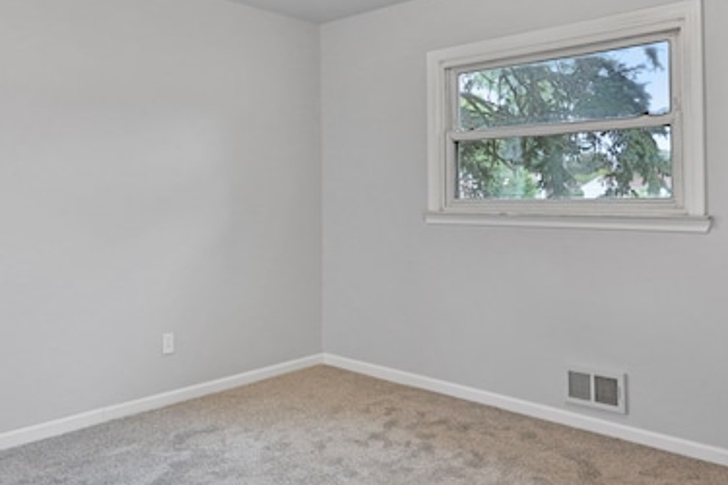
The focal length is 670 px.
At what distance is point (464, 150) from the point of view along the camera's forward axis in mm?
4086

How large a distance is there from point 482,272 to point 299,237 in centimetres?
125

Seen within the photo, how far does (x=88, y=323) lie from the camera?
333 centimetres

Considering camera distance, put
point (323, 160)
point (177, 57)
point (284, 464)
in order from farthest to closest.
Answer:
1. point (323, 160)
2. point (177, 57)
3. point (284, 464)

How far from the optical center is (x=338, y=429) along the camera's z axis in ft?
11.4

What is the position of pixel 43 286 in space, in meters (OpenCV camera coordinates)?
(-1.58, 0.22, 3.13)

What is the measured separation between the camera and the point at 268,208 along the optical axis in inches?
170

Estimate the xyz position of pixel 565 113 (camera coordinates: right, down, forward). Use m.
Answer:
(1.05, -0.69, 3.69)

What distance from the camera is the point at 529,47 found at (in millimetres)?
3687

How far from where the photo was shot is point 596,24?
11.3 feet

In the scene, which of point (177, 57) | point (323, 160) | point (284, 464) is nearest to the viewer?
point (284, 464)

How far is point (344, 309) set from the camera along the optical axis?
4.60 m

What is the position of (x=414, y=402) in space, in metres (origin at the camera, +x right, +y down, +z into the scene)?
(0.27, 0.90, 3.94)

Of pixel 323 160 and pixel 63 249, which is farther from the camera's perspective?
pixel 323 160

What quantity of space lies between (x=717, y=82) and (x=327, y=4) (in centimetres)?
216

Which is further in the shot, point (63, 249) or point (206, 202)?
point (206, 202)

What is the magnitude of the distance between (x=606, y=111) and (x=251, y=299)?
2.29 meters

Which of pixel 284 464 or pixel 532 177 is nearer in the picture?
pixel 284 464

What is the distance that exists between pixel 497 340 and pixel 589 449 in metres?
0.75

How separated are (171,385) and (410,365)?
1.47 m

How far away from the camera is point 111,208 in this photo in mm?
3402

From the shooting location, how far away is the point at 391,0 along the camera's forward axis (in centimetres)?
411

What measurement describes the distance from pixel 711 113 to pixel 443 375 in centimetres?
197
